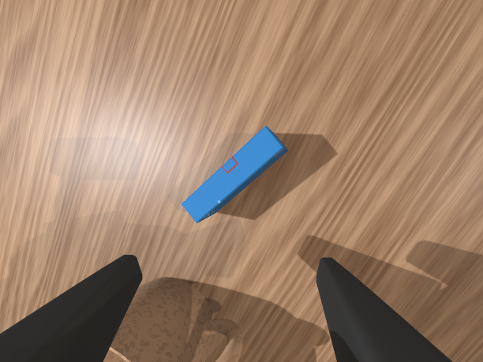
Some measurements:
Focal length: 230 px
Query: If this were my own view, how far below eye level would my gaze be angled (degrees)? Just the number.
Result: 74
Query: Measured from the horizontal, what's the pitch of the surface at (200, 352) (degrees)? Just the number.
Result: 84
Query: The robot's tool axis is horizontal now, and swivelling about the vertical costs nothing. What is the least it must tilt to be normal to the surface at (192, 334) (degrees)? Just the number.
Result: 6
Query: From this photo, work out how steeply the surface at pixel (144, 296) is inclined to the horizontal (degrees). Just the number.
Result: 84
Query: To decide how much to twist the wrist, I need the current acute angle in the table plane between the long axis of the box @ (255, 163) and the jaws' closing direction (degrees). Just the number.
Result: 41
